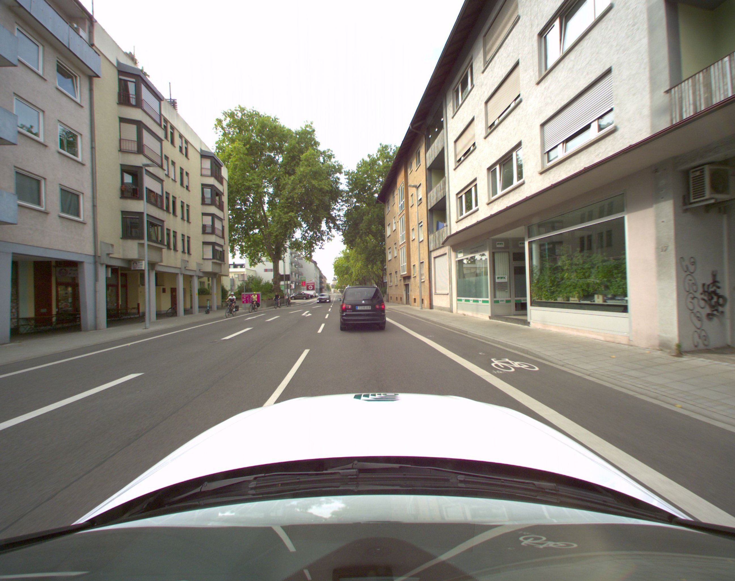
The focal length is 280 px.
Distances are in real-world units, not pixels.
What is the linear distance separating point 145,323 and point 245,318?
5.76 m

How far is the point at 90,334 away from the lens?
41.5 feet

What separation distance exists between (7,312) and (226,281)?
50815mm

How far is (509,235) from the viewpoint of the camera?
11223 mm

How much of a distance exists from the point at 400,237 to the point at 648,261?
68.4 feet

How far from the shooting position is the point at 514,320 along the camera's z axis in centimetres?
1003

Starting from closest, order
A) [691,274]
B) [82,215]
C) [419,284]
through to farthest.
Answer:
1. [691,274]
2. [82,215]
3. [419,284]

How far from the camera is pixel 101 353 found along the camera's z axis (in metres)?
8.30

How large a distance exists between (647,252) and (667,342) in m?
1.82

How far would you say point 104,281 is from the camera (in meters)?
14.4

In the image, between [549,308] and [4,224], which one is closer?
[549,308]

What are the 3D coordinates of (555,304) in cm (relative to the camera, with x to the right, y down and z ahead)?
(544, 45, 820)

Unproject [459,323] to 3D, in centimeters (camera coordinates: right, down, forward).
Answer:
(347, 137, 1096)

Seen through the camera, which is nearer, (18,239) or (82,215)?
(18,239)

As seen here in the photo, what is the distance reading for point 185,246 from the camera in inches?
873

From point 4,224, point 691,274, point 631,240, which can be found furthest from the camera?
point 4,224

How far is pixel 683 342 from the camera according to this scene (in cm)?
527

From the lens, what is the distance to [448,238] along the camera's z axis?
13.4m

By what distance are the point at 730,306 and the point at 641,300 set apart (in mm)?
1335

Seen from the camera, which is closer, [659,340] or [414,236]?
[659,340]

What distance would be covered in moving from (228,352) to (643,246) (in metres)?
9.95

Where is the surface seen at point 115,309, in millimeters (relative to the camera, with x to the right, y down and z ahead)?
(-17830, 1381, 19083)

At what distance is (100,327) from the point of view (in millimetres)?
14001
